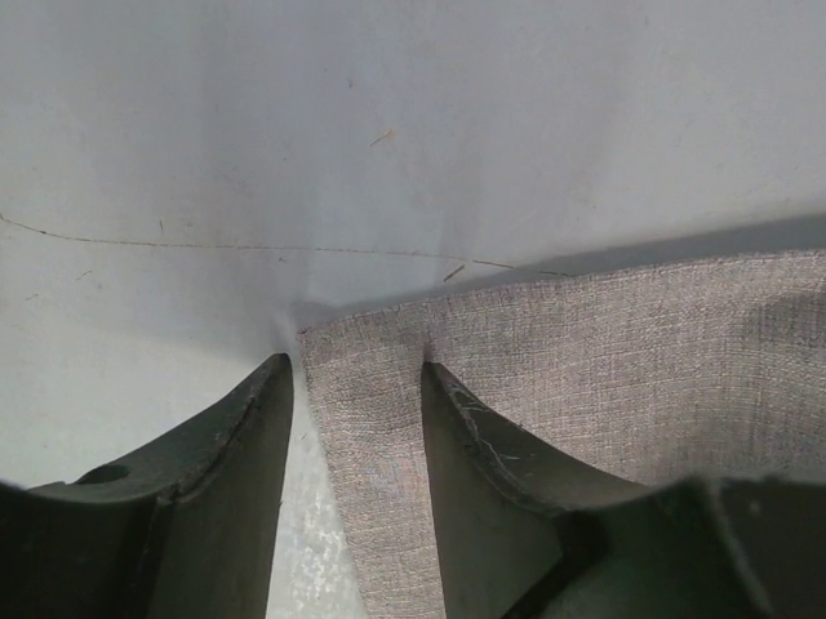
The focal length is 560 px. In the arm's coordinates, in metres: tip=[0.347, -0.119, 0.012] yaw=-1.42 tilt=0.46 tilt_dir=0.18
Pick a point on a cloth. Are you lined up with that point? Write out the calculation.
Cloth: pixel (714, 364)
Spot straight below the gripper: (352, 370)
Gap right in the picture ≈ 0.097 m
Gap up in the picture ≈ 0.004 m
Picture right, in the arm's axes = (cos(yaw), sin(yaw)) = (cos(-1.42), sin(-1.42)) = (0.150, -0.989)
Picture up, in the arm's axes = (-sin(yaw), cos(yaw)) = (0.989, 0.150)
Move = gap right × picture right + gap up × picture up = 0.097 × (0.150, -0.989) + 0.004 × (0.989, 0.150) = (0.019, -0.095) m
New position = tip + move = (0.347, -0.119) + (0.019, -0.095) = (0.366, -0.214) m
Distance to move = √(0.019² + (-0.095)²) = 0.097 m
Lined up (within 0.02 m)? 0.097 ≥ 0.02, so no
